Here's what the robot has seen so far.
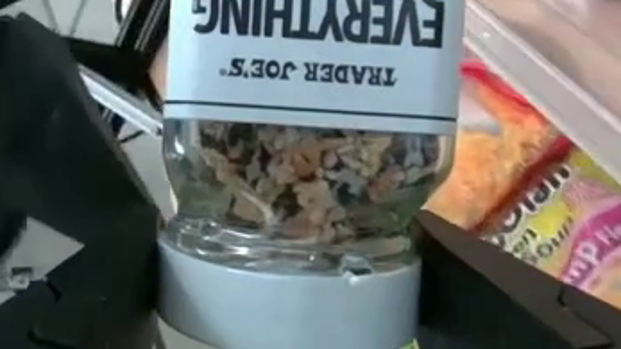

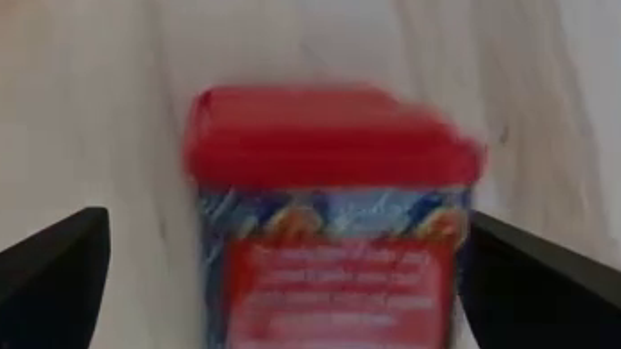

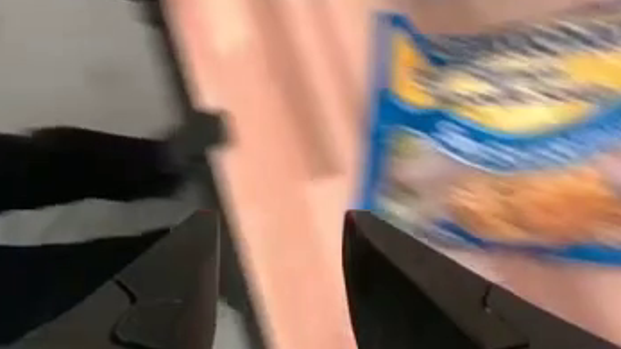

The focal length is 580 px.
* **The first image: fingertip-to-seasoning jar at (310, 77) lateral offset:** Right: 0.001 m
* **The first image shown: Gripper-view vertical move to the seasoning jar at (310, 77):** Up
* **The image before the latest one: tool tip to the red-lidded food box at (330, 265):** 0.021 m
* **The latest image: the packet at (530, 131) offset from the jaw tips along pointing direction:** 0.136 m
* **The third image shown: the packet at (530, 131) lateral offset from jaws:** Right: 0.118 m
